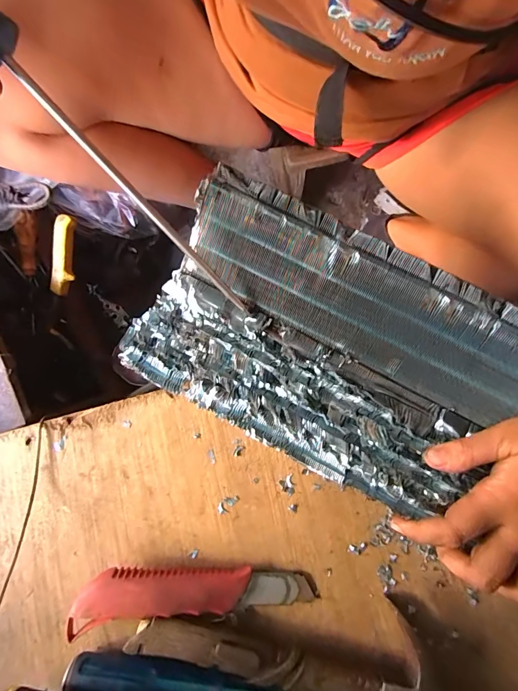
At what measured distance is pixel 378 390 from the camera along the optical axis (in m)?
0.261

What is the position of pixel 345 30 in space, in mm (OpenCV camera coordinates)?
(48, -174, 198)

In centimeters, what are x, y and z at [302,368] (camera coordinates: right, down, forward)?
(3.2, 1.7, 26.3)

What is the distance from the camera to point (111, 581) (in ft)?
0.767

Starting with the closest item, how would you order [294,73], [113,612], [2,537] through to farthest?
[113,612], [2,537], [294,73]

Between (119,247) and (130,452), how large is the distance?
41.1cm

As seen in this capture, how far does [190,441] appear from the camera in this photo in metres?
0.276

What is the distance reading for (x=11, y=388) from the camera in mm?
385

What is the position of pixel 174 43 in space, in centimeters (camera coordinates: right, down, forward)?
(-8.2, -29.2, 34.5)

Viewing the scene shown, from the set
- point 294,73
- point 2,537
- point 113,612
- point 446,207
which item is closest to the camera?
point 113,612

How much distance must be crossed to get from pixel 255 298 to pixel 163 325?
0.239 feet

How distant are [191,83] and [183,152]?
6.6 cm

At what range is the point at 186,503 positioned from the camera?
0.266 meters

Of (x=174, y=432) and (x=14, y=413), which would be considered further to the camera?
(x=14, y=413)

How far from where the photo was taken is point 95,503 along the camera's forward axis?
26.6cm

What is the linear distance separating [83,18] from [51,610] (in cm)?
45.6

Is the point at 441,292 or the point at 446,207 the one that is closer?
the point at 441,292

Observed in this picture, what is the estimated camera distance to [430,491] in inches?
9.94

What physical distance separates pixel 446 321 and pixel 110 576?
0.281 m

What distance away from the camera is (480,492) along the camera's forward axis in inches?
8.99

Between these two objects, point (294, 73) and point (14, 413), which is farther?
point (14, 413)

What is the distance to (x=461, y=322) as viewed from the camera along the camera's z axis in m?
0.238

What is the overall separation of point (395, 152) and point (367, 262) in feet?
0.778
